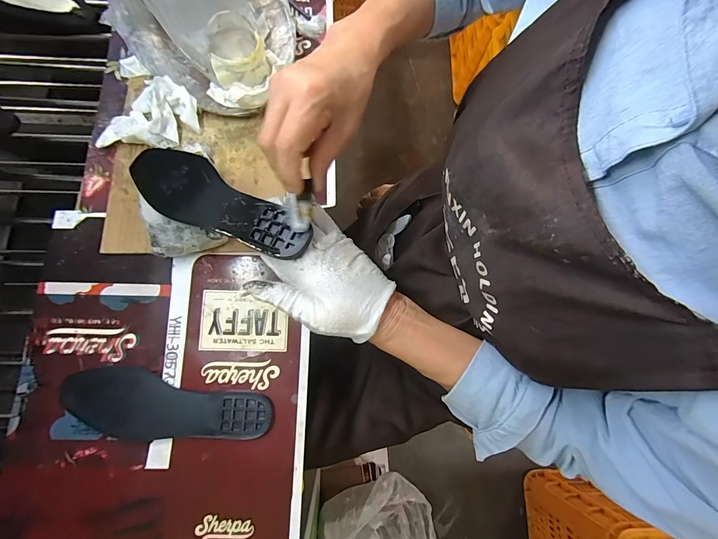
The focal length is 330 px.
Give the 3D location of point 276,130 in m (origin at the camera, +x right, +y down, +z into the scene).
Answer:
(-0.060, -0.101, 0.240)

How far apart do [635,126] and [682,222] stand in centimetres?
4.6

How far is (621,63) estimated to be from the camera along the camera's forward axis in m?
0.162

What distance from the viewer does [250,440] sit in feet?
1.225

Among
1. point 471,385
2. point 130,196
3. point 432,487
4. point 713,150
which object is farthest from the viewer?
point 432,487

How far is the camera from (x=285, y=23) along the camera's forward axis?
0.476 metres

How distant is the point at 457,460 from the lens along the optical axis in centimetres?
113.8

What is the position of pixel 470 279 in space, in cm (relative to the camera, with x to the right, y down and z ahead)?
(9.4, 0.8, 27.9)

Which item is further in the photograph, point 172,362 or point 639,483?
point 172,362

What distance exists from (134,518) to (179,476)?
0.058m

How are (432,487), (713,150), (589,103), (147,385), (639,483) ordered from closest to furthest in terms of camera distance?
1. (713,150)
2. (589,103)
3. (639,483)
4. (147,385)
5. (432,487)

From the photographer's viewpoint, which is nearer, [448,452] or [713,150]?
[713,150]

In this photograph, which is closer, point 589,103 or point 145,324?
point 589,103

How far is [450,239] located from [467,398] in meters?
0.145

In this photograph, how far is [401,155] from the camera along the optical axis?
139.8cm

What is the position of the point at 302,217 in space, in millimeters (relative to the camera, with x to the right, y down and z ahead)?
(-50, -46, 292)

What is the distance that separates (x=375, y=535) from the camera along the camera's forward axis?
0.840m

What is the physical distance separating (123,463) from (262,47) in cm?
53.1

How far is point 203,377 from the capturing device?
0.390 m

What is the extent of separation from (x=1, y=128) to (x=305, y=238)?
45.4 cm

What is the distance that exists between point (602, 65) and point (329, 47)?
0.184 m

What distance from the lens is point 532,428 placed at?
0.908 feet

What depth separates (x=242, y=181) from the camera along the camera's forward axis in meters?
0.431
